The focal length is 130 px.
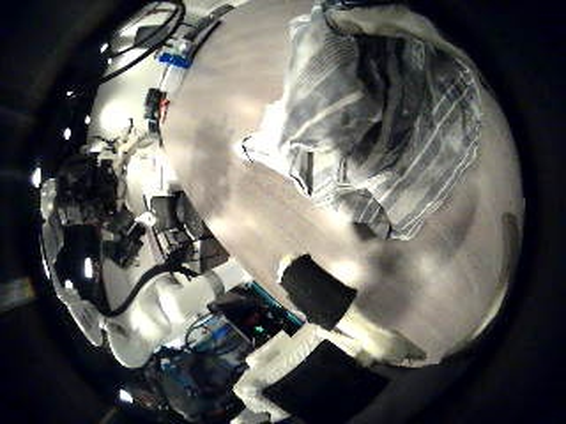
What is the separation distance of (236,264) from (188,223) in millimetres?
1346

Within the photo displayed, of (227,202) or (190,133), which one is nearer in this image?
(227,202)

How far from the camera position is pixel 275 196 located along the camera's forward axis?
9.85 inches

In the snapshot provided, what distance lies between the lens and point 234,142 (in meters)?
0.283

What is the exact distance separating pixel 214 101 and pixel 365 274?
0.554 metres

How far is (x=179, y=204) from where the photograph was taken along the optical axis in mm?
1359

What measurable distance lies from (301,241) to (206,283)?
1.127 feet

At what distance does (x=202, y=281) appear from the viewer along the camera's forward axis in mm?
354

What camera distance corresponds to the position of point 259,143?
18.8 cm

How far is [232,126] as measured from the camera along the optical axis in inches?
10.95

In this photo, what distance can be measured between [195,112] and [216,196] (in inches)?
13.89

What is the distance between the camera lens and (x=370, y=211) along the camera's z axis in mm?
143

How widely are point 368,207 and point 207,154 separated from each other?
41.5 centimetres

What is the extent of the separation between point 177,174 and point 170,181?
111.6 centimetres

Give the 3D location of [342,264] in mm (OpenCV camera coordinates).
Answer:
(107, 92, 199)

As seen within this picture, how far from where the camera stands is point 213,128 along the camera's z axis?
0.322 meters

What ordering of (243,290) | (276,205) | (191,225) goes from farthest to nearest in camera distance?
(191,225), (243,290), (276,205)

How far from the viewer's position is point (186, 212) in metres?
1.401

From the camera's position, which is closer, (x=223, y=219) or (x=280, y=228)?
(x=280, y=228)

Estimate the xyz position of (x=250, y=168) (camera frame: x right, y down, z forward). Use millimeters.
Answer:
(-59, -84, 271)

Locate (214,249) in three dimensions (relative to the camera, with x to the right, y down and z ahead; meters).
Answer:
(-1.086, 0.711, 2.110)

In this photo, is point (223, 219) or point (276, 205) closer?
point (276, 205)

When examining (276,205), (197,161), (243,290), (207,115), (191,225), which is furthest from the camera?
(191,225)
